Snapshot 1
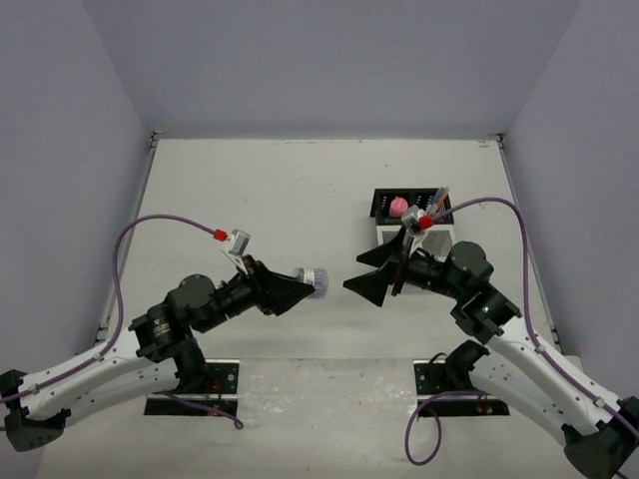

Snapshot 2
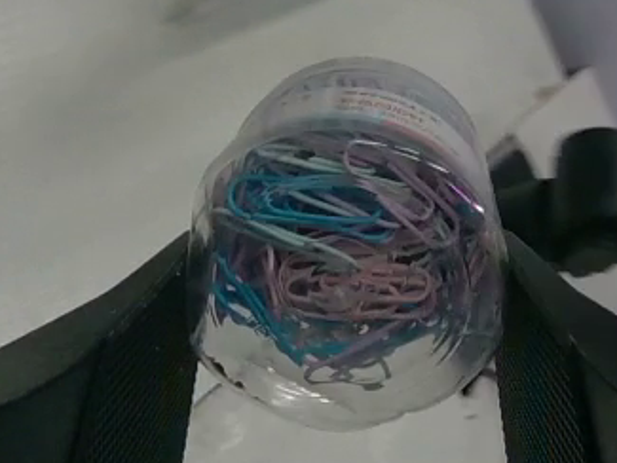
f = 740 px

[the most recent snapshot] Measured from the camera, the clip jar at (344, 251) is 12.2 cm away.
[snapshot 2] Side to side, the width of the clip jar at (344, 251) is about 5.4 cm.
